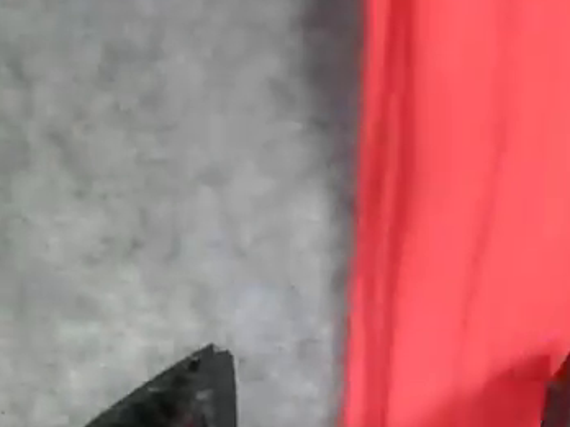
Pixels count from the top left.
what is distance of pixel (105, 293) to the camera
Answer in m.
Around 0.122 m.

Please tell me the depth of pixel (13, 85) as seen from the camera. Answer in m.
Around 0.109 m.

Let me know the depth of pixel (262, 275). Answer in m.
Around 0.122 m.

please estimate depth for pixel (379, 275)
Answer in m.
Around 0.122 m.

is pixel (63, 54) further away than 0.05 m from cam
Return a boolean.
True

